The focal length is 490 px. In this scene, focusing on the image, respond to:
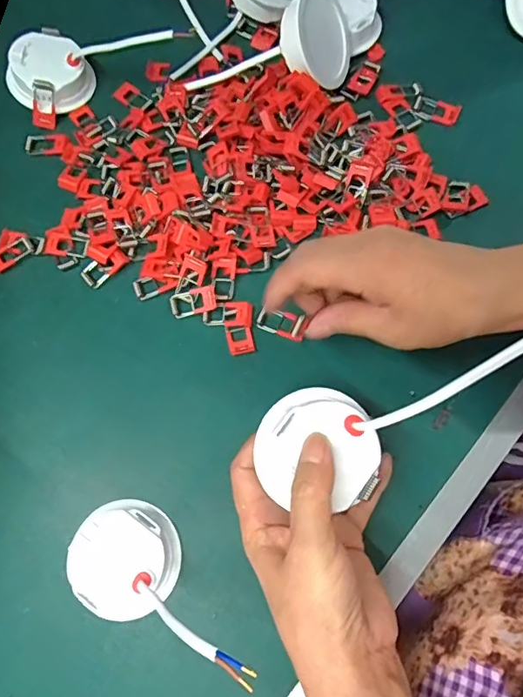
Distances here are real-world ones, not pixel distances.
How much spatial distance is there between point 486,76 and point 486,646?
0.434m

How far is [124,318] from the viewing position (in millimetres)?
373

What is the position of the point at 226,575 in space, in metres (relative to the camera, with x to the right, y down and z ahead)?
(-0.023, 0.150, 0.319)

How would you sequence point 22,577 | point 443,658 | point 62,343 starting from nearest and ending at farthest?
point 443,658 < point 22,577 < point 62,343

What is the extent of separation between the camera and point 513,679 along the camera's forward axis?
24.9 cm

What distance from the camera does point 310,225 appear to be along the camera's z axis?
0.388m

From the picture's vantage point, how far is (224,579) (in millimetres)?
318

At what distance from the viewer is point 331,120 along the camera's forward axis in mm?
413

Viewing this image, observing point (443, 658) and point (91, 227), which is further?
point (91, 227)

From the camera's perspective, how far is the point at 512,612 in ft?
0.887

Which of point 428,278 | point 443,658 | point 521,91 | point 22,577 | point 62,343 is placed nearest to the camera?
point 428,278

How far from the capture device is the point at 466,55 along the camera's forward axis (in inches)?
17.45

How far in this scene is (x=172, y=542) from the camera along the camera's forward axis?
1.031ft

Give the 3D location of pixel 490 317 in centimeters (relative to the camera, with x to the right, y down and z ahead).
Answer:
(12.1, -1.6, 26.6)

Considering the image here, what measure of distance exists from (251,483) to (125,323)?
16.8 cm

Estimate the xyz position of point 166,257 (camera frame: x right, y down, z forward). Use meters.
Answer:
(-0.073, -0.070, 0.380)

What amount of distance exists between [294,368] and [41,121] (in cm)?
30.6

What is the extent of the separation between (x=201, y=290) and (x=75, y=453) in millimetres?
149

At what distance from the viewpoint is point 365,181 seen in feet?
1.290

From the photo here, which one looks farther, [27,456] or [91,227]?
[91,227]

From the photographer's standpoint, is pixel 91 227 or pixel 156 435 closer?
pixel 156 435

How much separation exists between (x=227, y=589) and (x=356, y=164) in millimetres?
323

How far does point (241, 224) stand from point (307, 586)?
266 millimetres
